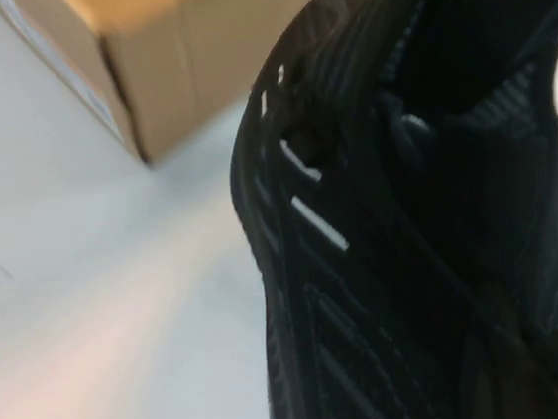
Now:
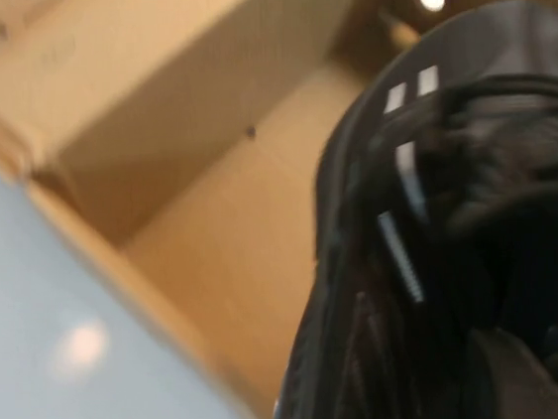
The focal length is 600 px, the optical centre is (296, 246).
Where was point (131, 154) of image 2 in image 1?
out of view
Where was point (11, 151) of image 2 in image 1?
out of view
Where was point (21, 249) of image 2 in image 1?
out of view
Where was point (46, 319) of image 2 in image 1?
out of view
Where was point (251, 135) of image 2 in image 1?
out of view
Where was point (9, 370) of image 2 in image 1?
out of view
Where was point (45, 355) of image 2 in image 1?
out of view
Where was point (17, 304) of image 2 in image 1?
out of view
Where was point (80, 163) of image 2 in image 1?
out of view
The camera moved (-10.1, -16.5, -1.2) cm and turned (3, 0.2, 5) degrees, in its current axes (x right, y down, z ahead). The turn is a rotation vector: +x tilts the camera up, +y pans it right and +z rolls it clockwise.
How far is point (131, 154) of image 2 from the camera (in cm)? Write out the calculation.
Match in image 1: out of view, so can't triangulate
Depth by eye ≈ 34.9 cm
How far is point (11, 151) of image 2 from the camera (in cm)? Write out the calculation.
Match in image 1: out of view, so can't triangulate
Depth by eye ≈ 29.5 cm
